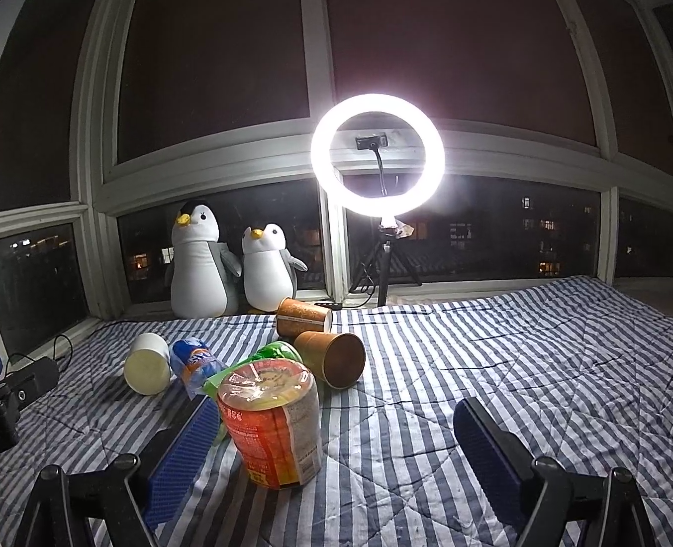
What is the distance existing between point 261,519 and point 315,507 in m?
0.05

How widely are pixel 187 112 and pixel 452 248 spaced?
815 millimetres

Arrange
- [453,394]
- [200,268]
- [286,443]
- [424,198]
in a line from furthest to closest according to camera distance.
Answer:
[200,268]
[424,198]
[453,394]
[286,443]

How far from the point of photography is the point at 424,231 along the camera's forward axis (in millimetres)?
782

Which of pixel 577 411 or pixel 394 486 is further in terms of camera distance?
pixel 577 411

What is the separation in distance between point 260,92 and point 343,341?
2.157ft

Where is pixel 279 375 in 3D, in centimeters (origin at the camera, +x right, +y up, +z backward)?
(-4.7, -8.3, -24.0)

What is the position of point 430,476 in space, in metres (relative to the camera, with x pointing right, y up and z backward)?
(0.086, -0.178, -0.220)

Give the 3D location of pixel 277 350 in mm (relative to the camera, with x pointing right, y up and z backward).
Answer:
(-73, -93, -365)

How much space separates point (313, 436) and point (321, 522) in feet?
0.25

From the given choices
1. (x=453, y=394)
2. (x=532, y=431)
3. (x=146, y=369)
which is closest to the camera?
(x=532, y=431)

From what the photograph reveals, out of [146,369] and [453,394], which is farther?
[146,369]

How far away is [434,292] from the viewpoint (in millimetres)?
759

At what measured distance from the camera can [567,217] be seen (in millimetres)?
746

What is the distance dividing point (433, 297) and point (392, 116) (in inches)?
17.73

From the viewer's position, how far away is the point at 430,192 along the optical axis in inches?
23.21

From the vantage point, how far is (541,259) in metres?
0.78

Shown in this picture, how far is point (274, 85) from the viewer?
2.199 ft

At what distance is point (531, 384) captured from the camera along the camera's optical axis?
1.056 feet

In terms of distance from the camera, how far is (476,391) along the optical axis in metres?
0.34

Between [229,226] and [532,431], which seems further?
[229,226]

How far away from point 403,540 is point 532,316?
0.52 metres

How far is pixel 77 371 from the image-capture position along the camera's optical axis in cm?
43.0
